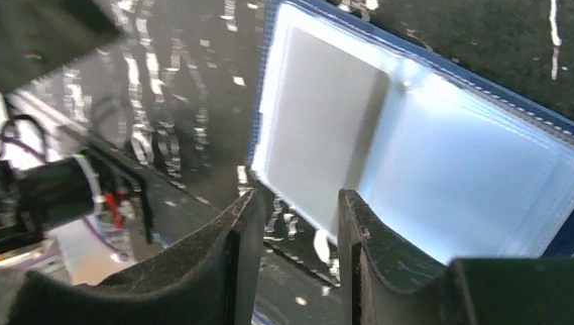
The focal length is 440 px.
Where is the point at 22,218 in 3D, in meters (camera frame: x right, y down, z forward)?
(-0.225, 0.048, 0.391)

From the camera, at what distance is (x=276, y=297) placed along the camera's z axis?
29.0 centimetres

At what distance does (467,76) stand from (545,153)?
3.6cm

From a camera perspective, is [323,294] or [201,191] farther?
[201,191]

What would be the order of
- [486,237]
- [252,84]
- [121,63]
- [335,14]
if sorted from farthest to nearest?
1. [121,63]
2. [252,84]
3. [335,14]
4. [486,237]

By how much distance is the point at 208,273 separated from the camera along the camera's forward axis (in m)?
0.084

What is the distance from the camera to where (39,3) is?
148mm

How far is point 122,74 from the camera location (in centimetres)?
34.9

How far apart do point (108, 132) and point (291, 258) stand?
0.238 meters

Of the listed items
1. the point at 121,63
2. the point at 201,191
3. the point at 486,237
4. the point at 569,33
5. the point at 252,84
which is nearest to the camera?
the point at 569,33

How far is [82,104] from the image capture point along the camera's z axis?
1.452ft

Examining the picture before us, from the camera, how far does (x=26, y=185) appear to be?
1.337ft

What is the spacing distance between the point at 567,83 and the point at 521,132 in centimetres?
1.9

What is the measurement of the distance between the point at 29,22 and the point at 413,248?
14.3 centimetres

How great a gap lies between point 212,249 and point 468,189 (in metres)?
0.094

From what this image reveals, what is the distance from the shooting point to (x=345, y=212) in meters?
0.124

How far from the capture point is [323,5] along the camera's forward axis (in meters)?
0.177

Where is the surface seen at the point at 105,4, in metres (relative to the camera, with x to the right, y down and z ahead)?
(-0.136, -0.119, 0.335)

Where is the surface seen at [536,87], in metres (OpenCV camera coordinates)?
(0.078, -0.023, 0.129)

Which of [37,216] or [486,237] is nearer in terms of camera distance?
[486,237]

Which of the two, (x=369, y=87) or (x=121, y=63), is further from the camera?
(x=121, y=63)

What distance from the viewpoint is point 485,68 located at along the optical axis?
13.9 cm

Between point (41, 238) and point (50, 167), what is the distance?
0.221ft
